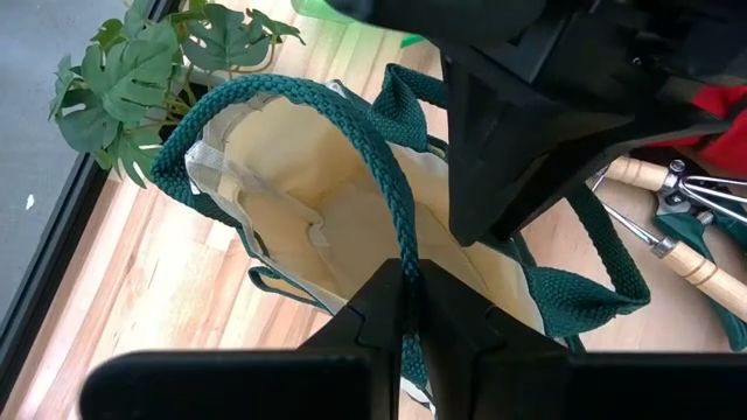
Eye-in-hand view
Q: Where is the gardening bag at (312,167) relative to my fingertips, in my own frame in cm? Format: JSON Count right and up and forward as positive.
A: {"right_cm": -3.4, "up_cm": 2.4, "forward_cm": 4.0}
